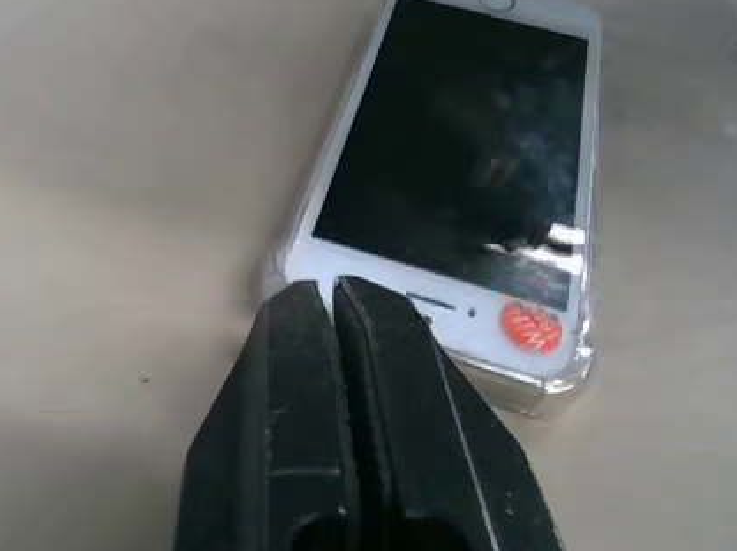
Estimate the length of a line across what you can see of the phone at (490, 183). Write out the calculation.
Real span ≈ 5.9 cm
Opposite edges: (338, 115), (590, 228)
Span in pixels = √((590 - 338)² + (228 - 115)²) = 276 px
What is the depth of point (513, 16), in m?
0.189
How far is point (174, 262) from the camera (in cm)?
13.7
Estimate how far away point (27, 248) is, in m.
0.137
